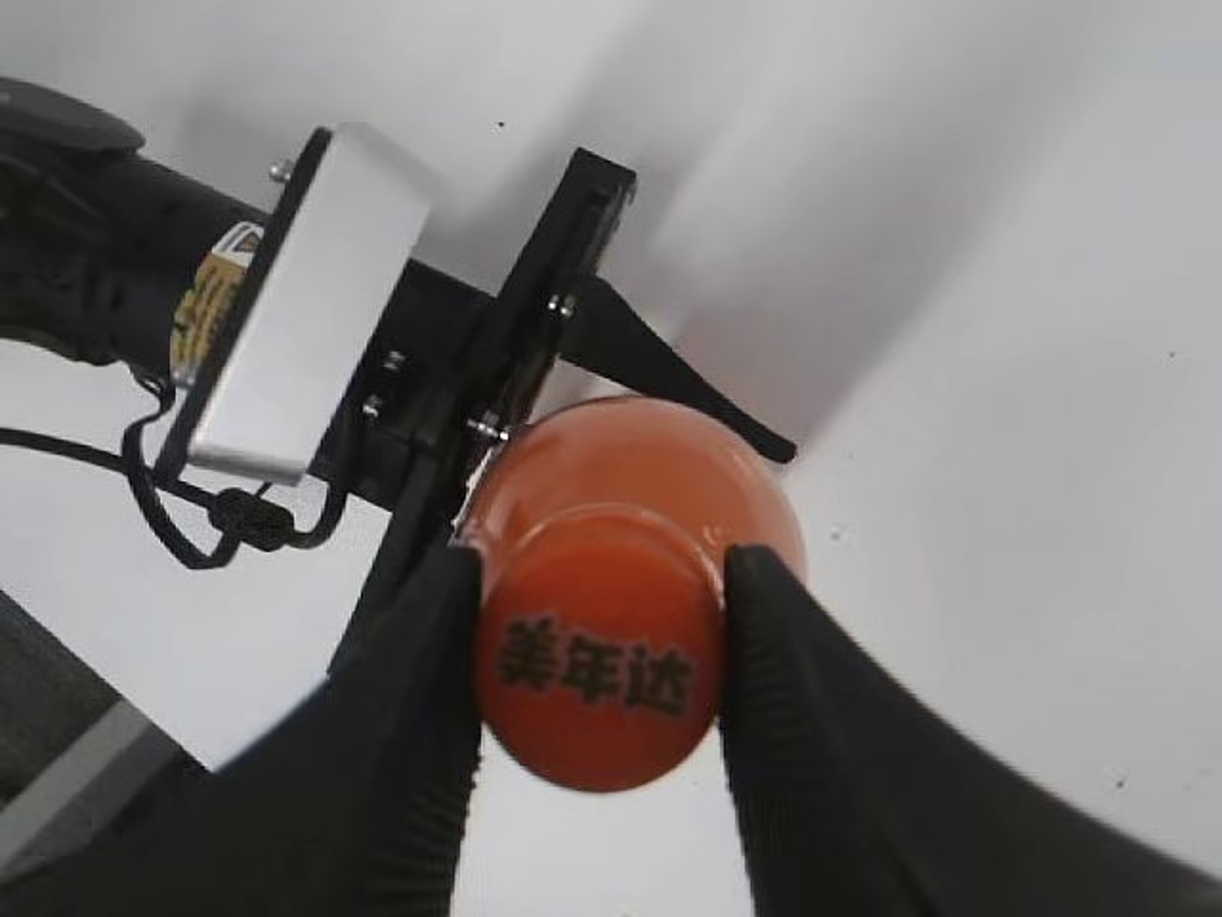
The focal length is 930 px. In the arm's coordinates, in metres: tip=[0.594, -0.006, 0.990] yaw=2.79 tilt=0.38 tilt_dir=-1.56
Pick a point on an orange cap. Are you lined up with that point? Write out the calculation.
Orange cap: pixel (596, 648)
Going straight down, the gripper lands at: (606, 619)
Error right in the image ≈ 0.001 m
Error up in the image ≈ 0.003 m
Image right, in the arm's axes = (cos(yaw), sin(yaw)) = (cos(2.79), sin(2.79)) = (-0.939, 0.344)
Image up, in the arm's axes = (-sin(yaw), cos(yaw)) = (-0.344, -0.939)
Move = error right · image right + error up · image up = 0.001 · (-0.939, 0.344) + 0.003 · (-0.344, -0.939) = (-0.002, -0.002) m
New position = tip + move = (0.594, -0.006) + (-0.002, -0.002) = (0.592, -0.008) m
Length of the move = √((-0.002)² + (-0.002)²) = 0.003 m
Lined up (within 0.02 m)? 0.003 < 0.02, so yes
